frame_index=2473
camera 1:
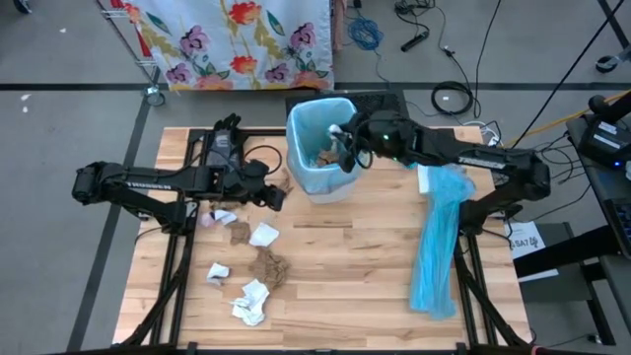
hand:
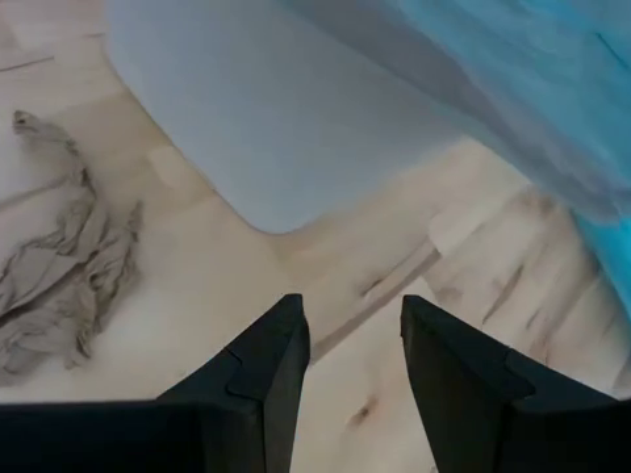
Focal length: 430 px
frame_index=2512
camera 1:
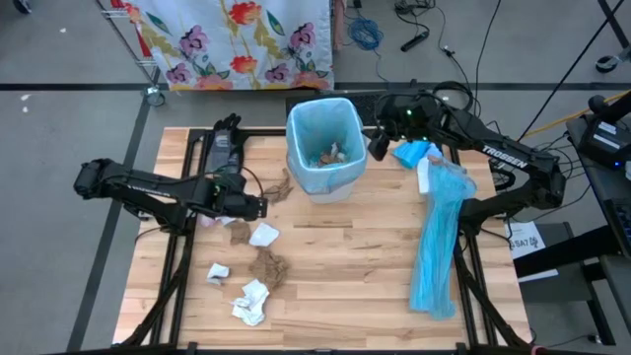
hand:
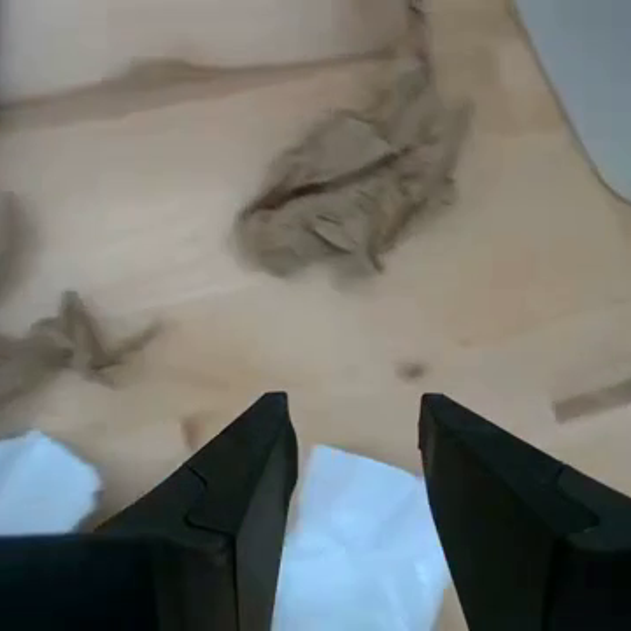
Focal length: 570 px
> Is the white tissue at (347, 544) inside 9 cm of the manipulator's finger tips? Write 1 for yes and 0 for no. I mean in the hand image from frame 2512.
0
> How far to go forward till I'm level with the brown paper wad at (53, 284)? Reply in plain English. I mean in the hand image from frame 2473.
Approx. 10.0 cm.
